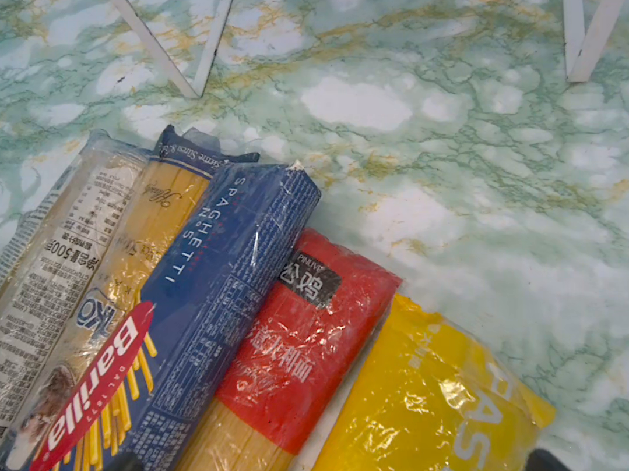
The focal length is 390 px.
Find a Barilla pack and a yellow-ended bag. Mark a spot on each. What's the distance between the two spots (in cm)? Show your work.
Barilla pack: pixel (139, 397), depth ~ 17.7 cm
Yellow-ended bag: pixel (438, 424), depth ~ 17.4 cm
Offset across the image ~ 13.5 cm
Depth offset = 17.7 - 17.4 = 0.3 cm
Distance = sqrt(offset across the image**2 + depth offset**2) = sqrt(13.5**2 + 0.3**2) = 13.5 cm
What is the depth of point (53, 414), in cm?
22.0
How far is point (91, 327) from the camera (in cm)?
23.5
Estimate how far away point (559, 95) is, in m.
0.249
